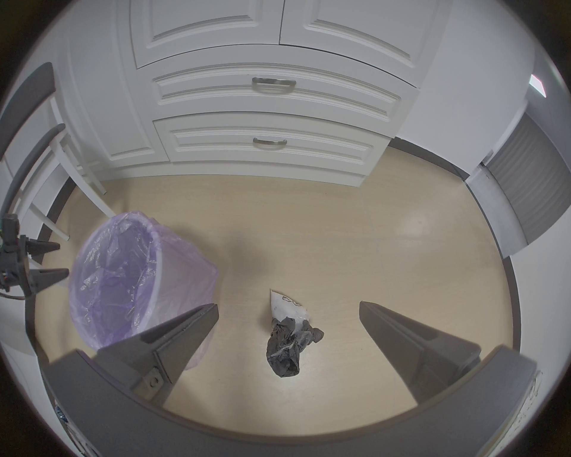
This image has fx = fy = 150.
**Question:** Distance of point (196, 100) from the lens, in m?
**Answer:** 0.316

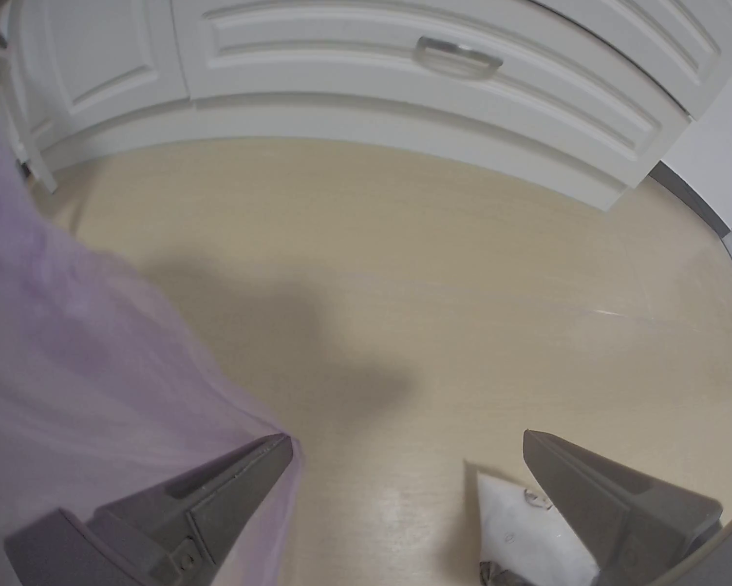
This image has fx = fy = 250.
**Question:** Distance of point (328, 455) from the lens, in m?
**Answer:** 0.173

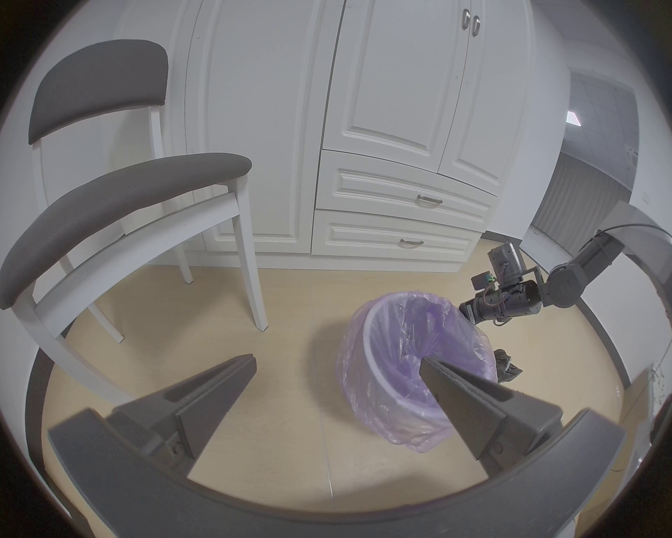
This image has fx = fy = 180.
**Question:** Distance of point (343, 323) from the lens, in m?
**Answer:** 0.563

